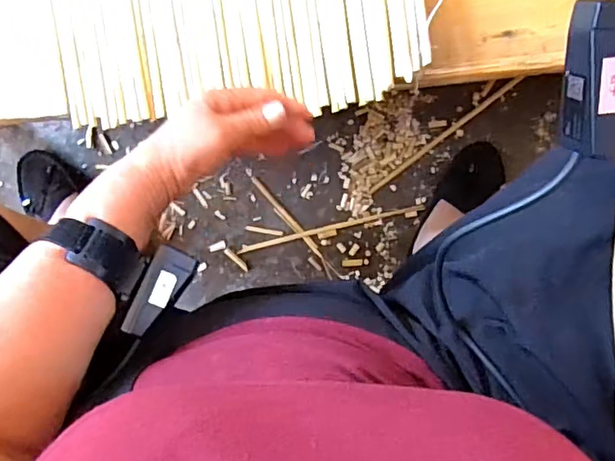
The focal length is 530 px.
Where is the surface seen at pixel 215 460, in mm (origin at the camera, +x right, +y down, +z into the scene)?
(-36, 91, 210)

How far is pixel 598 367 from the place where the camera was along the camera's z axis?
0.329 metres

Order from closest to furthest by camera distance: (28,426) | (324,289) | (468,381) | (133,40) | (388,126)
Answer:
(28,426)
(468,381)
(324,289)
(133,40)
(388,126)

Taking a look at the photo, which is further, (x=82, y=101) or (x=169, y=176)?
(x=82, y=101)

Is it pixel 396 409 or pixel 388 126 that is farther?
pixel 388 126

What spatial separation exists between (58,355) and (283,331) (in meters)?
0.150

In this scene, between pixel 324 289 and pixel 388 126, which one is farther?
pixel 388 126

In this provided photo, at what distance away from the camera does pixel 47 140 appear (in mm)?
763

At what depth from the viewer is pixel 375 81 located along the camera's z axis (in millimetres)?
470

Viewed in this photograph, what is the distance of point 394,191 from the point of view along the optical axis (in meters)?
0.744

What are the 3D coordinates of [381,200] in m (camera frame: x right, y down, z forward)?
(0.104, -0.043, 0.746)

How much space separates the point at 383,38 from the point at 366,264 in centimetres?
35.8

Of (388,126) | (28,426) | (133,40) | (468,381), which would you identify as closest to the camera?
(28,426)

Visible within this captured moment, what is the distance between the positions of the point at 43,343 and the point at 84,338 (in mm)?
34

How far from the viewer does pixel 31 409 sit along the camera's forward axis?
13.05 inches

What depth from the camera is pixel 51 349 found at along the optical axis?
34.5cm

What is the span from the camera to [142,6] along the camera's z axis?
1.626 feet

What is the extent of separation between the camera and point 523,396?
14.29 inches

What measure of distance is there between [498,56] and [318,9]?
0.169 meters

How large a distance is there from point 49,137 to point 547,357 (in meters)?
0.706

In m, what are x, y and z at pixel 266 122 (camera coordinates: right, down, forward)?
(-0.031, -0.083, 0.408)

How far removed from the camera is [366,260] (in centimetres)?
75.0

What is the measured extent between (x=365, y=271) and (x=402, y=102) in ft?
0.786
